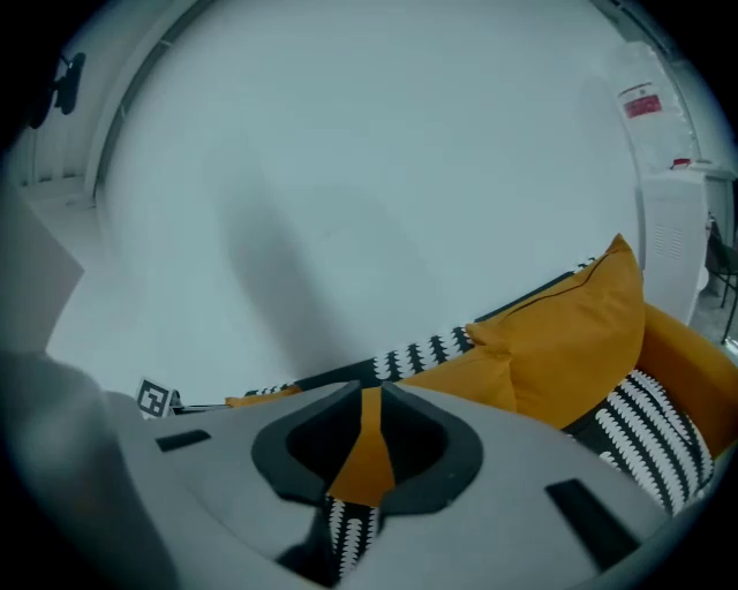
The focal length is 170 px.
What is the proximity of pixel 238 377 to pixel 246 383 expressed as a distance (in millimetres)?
47

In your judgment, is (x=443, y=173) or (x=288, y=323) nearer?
(x=443, y=173)

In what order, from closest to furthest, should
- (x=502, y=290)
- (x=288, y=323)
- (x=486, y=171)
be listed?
(x=486, y=171) < (x=502, y=290) < (x=288, y=323)

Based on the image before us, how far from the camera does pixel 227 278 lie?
1.526 ft

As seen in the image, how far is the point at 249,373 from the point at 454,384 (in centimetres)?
78.1

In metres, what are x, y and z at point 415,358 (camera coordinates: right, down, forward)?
(0.118, 0.172, 0.447)

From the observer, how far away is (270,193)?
0.370 metres

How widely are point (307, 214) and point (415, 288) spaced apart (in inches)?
12.81

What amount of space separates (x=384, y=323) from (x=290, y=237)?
1.111 feet

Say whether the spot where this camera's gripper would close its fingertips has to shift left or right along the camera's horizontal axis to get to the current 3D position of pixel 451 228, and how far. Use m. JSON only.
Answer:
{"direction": "right", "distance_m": 0.192}

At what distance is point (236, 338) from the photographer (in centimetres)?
55.2

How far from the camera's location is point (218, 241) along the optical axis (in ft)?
1.394

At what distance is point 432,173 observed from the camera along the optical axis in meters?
0.329

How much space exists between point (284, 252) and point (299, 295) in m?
0.124

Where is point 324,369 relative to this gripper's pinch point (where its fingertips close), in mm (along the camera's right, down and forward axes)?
(-155, 200, 451)

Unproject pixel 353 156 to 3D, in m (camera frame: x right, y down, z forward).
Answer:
(-0.042, -0.315, 0.330)

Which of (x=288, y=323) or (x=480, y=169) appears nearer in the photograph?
(x=480, y=169)

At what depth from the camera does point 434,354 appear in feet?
1.413

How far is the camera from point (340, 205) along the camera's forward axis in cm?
37.4

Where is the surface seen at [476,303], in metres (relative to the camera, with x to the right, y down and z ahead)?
(0.283, 0.022, 0.428)

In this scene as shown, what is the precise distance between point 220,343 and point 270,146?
73.7 cm

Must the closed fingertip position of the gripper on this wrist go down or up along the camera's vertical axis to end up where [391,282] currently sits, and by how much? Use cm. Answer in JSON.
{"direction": "up", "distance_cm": 8.5}

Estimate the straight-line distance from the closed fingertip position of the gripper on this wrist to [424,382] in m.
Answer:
0.212

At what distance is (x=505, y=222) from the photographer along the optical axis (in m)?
0.347

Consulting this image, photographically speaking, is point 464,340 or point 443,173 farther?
point 464,340

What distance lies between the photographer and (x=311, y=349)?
0.532 m

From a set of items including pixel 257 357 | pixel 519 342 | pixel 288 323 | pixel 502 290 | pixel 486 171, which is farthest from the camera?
pixel 257 357
